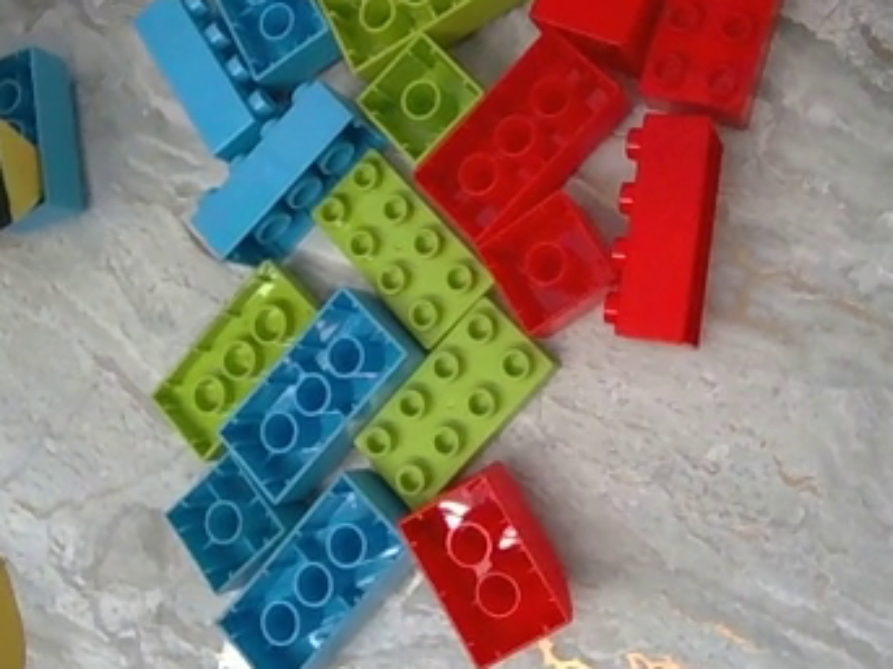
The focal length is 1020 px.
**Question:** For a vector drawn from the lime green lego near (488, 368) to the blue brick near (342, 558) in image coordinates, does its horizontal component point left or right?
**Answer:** left

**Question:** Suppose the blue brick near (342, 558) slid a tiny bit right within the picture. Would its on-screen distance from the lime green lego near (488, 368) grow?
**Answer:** no

